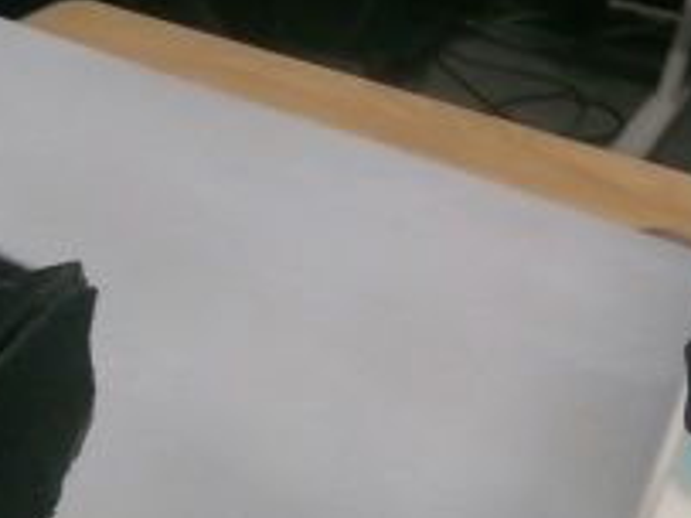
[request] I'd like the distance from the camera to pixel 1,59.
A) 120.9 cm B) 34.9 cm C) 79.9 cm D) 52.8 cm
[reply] D
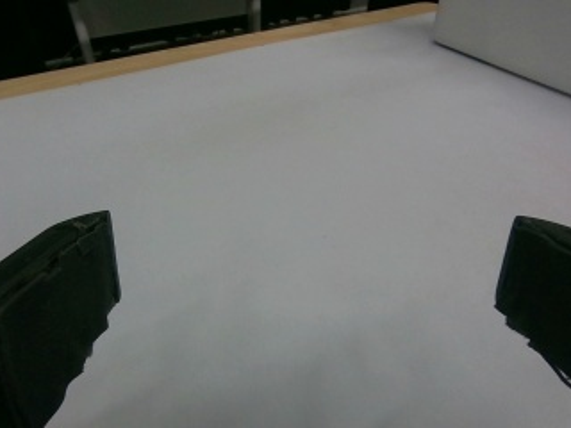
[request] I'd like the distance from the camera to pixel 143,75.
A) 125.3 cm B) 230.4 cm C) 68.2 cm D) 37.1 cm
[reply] D
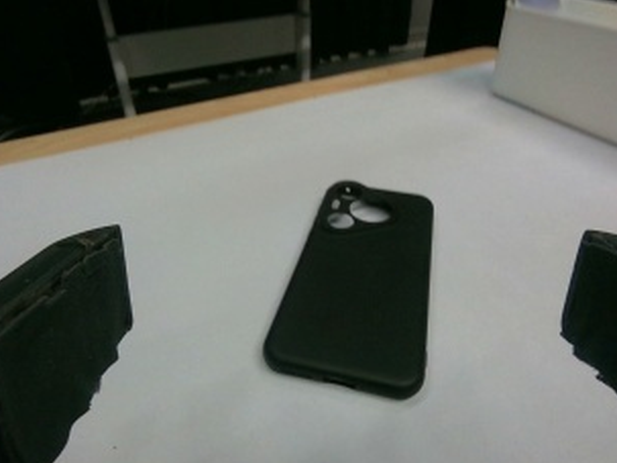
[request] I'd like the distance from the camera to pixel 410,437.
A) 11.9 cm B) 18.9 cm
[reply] B
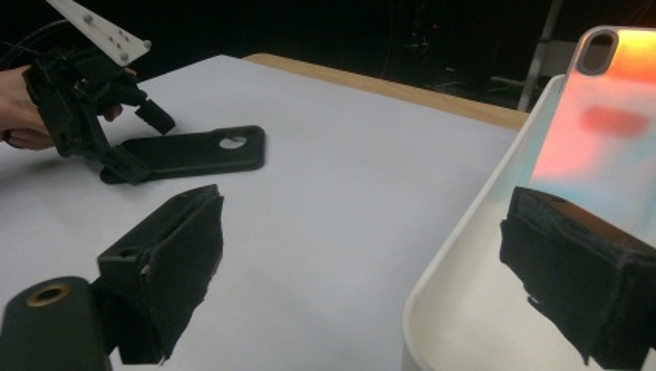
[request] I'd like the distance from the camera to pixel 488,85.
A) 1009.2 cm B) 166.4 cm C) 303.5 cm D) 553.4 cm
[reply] B
